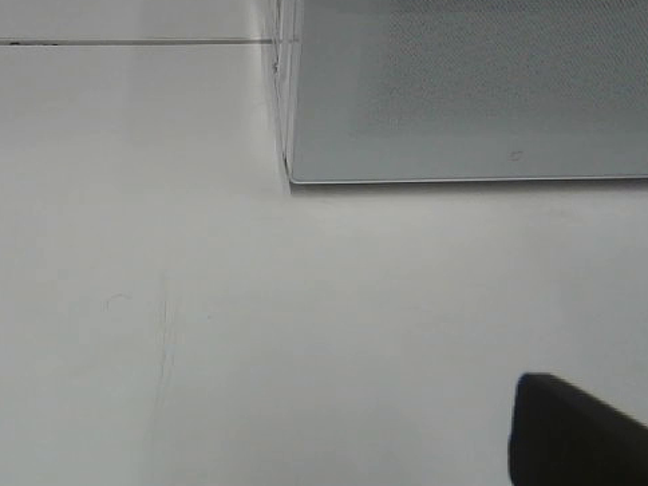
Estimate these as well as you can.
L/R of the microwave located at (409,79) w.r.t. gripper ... right
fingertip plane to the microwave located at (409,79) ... 37.2 cm
